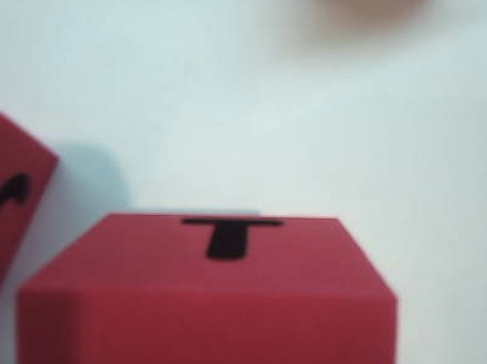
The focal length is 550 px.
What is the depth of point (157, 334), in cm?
7.4
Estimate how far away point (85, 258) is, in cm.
8.8
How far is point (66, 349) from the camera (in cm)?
7.4
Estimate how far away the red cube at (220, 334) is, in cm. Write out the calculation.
Actual span ≈ 5.0 cm
Endpoints: (17, 334), (394, 334)
Span in the image = 394 - 17 = 377 px
Distance from the camera = focal length × actual span / span in the image = 550 × 5.0 / 377 = 7.3 cm
